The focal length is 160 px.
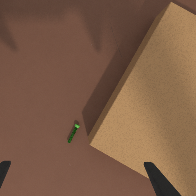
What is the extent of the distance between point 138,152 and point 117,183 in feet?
0.260

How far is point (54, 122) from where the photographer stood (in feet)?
0.798

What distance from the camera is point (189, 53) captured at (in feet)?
0.731

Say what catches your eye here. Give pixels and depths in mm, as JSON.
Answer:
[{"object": "bolt", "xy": [73, 132], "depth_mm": 241}, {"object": "box", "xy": [183, 107], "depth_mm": 223}]

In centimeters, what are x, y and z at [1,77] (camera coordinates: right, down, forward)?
(-15.5, -3.3, 23.2)

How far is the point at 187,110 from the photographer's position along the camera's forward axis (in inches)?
8.79

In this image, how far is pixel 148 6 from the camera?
0.260 m

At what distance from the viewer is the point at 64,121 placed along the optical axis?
0.245 m

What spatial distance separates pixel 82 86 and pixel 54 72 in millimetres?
51

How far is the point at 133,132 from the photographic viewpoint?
0.215 meters

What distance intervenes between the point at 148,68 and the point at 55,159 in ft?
0.629

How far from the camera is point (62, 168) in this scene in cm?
24.5

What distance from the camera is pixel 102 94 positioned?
0.252 m

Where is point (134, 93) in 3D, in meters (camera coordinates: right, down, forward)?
(0.047, -0.006, 0.215)
